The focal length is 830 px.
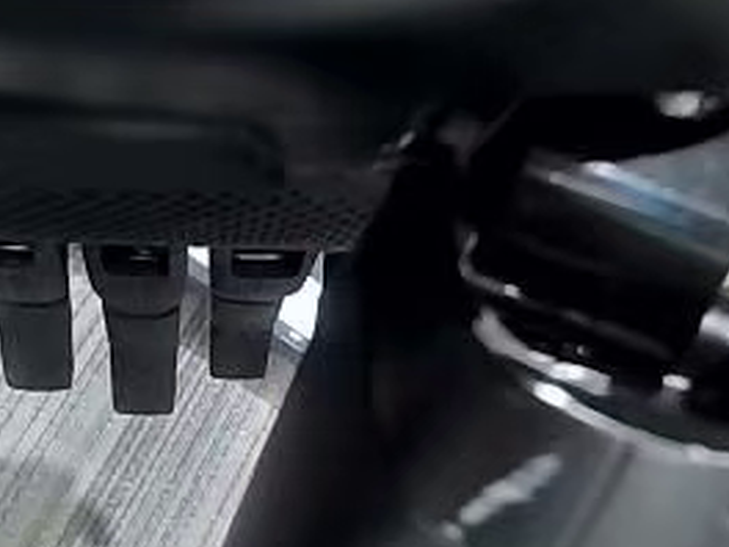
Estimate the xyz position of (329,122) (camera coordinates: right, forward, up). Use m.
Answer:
(-0.003, 0.063, 0.011)

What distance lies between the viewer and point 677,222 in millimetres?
66

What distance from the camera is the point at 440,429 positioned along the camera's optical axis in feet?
0.209

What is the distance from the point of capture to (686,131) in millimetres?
66

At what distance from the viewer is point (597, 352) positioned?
6.6cm

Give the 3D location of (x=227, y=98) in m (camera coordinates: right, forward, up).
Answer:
(-0.010, 0.060, 0.012)

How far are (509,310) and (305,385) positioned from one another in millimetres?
20

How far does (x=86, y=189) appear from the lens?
2.86 inches

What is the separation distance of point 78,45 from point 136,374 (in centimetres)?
11.8

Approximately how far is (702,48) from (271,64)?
2.9 centimetres

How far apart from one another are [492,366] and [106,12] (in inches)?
1.41

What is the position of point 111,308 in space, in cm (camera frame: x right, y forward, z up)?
(-4.4, 14.1, -0.6)

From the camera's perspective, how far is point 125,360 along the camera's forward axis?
0.161m

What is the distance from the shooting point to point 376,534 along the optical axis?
6.6 centimetres

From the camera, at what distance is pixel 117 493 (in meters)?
0.612

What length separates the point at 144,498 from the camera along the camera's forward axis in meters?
0.623

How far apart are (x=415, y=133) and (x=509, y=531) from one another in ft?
0.101
